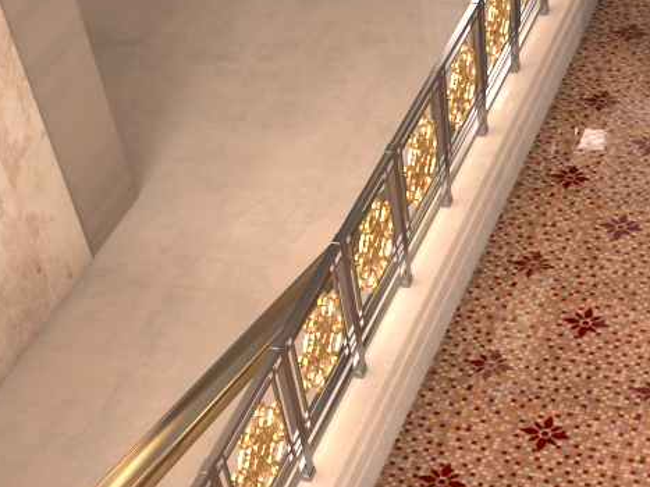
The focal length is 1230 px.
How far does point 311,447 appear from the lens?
11.6 feet

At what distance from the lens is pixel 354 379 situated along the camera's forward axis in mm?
3847

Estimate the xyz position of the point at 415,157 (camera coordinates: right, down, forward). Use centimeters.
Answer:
(29, -27, 405)

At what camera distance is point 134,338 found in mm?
9154

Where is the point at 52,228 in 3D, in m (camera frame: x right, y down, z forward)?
(-2.03, -0.09, 9.42)

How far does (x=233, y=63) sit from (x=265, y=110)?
925 millimetres

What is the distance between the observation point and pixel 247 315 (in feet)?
30.1

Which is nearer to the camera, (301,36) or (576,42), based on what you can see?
(576,42)

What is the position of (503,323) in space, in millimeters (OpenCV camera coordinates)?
(626, 278, 4325)

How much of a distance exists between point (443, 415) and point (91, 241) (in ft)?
20.9

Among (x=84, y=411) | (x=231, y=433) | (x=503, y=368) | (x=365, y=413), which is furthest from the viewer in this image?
(x=84, y=411)

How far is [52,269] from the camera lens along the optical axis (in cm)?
946

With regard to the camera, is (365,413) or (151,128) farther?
(151,128)

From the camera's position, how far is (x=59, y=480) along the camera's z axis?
26.7 feet

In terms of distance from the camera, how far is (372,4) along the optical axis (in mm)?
12501

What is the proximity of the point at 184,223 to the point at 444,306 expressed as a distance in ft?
20.0

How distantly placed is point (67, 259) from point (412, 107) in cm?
609

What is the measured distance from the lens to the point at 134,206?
10.5 m

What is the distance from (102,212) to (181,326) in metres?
1.40

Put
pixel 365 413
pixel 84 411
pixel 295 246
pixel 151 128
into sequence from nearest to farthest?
pixel 365 413, pixel 84 411, pixel 295 246, pixel 151 128

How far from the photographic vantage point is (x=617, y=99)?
530 cm

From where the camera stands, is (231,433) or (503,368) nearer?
(231,433)

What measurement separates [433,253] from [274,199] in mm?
6045
